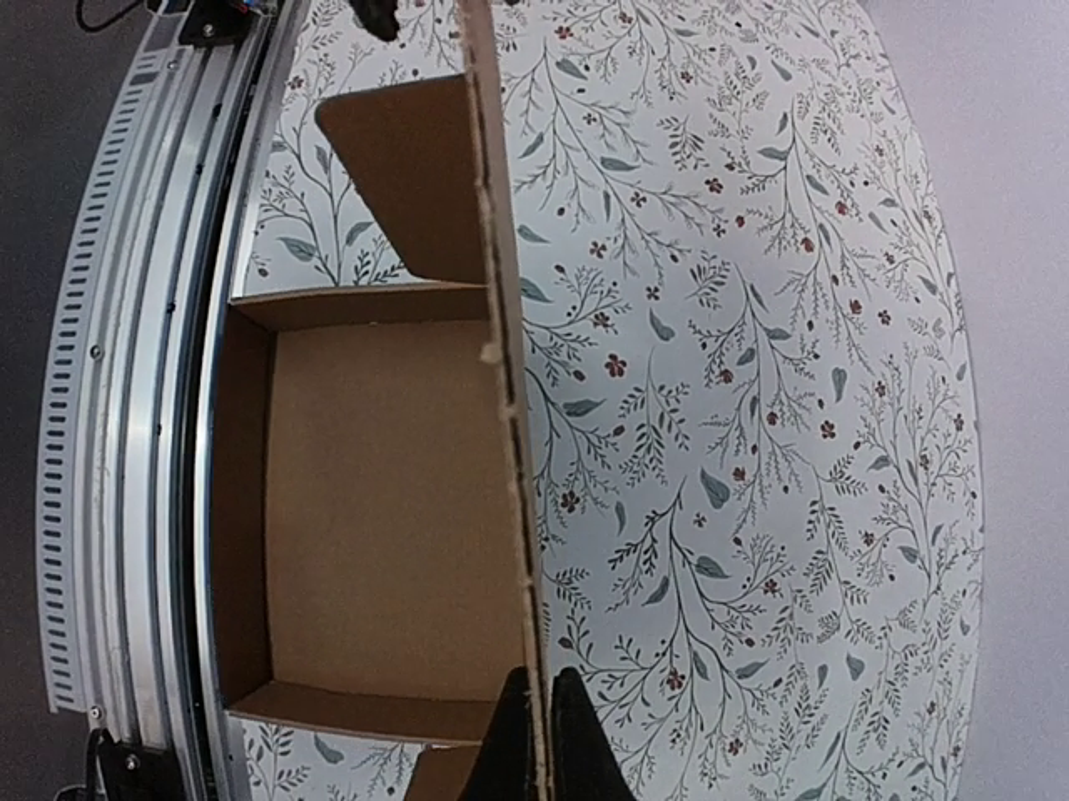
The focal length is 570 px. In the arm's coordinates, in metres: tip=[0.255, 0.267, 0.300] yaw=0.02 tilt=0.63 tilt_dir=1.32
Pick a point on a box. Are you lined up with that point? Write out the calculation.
Box: at (376, 608)
Where the gripper would land if lowered vertically: (461, 553)
Gap right in the image ≈ -0.057 m
Gap up in the image ≈ -0.038 m
Image right, in the arm's axes = (cos(yaw), sin(yaw)) = (cos(0.02), sin(0.02)) = (1.000, 0.020)
Image up, in the arm's axes = (-sin(yaw), cos(yaw)) = (-0.020, 1.000)
Move = gap right · image right + gap up · image up = -0.057 · (1.000, 0.020) + (-0.038) · (-0.020, 1.000) = (-0.056, -0.039) m
Target = tip + move = (0.255, 0.267) + (-0.056, -0.039) = (0.199, 0.228) m
Length of the move = √((-0.056)² + (-0.039)²) = 0.068 m
Lined up (within 0.02 m)? 0.068 ≥ 0.02, so no
